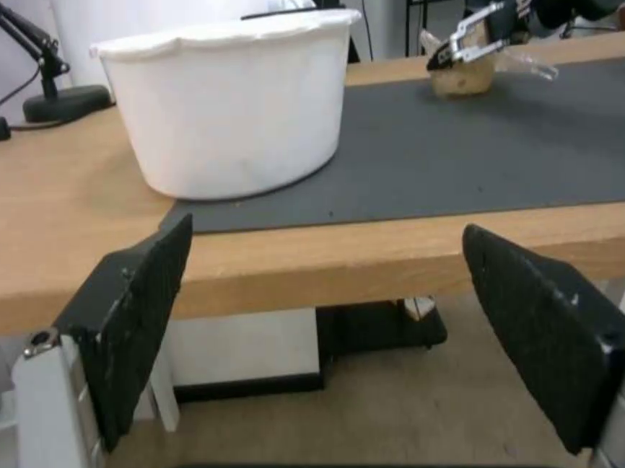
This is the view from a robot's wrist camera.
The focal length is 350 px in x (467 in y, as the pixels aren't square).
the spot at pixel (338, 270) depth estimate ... 22 centimetres
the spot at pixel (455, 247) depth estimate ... 22 centimetres
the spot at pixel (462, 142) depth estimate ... 35 centimetres
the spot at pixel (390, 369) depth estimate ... 119 centimetres
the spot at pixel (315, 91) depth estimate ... 28 centimetres
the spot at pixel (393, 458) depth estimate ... 97 centimetres
